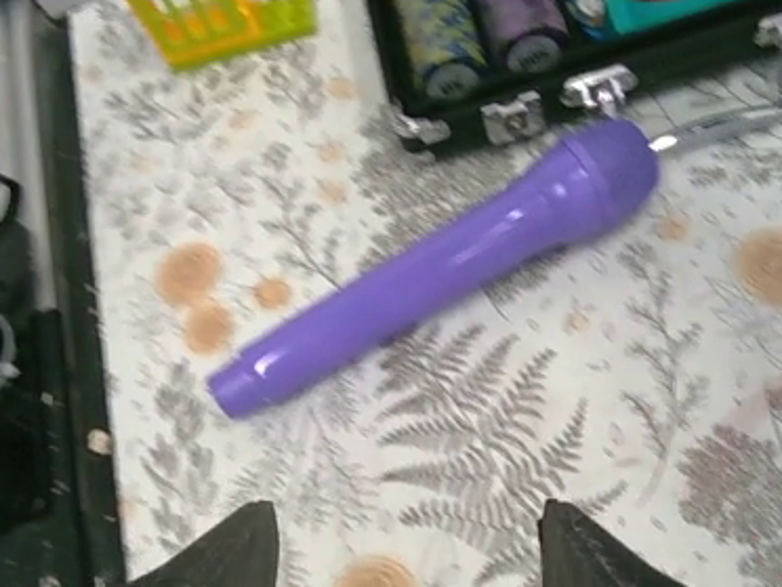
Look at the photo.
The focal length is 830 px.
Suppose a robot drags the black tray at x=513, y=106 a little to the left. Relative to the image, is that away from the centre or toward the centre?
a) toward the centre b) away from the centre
a
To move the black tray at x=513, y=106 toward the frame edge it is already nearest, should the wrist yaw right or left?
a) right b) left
b
